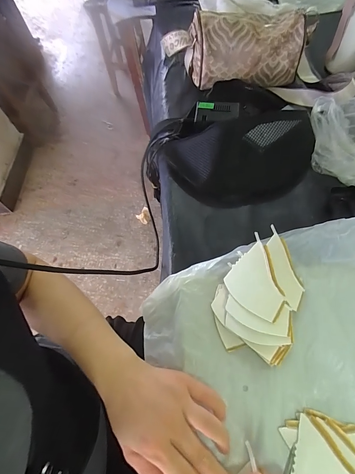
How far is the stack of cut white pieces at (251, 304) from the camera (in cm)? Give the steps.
Edge pixels: (272, 224), (271, 365)
Actual size ≈ 17.8 cm
Apparent size = √((272 − 271)² + (365 − 224)²) = 141 px
Focal length ≈ 270 px
Distance = focal length × actual size ÷ apparent size = 270 × 17.8 ÷ 141 = 34.1 cm
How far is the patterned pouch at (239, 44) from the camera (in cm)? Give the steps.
Edge pixels: (190, 46), (305, 46)
Actual size ≈ 23.8 cm
Apparent size = 305 − 190 = 115 px
Distance = focal length × actual size ÷ apparent size = 270 × 23.8 ÷ 115 = 55.9 cm
